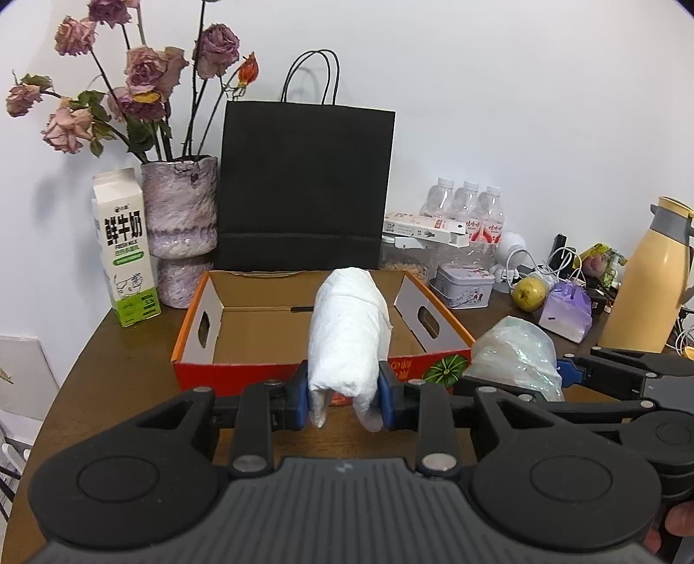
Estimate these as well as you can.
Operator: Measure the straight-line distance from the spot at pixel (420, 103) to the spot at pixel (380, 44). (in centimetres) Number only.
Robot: 13.9
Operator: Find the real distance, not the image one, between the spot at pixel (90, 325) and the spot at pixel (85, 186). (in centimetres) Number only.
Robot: 31.0
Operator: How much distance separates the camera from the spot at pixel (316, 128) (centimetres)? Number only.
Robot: 41.9
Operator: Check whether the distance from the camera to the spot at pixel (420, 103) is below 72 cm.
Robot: Yes
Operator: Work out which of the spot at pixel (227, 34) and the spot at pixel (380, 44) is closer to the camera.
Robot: spot at pixel (227, 34)
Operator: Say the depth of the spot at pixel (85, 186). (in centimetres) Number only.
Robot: 44.6
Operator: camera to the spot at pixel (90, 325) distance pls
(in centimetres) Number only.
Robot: 56.2
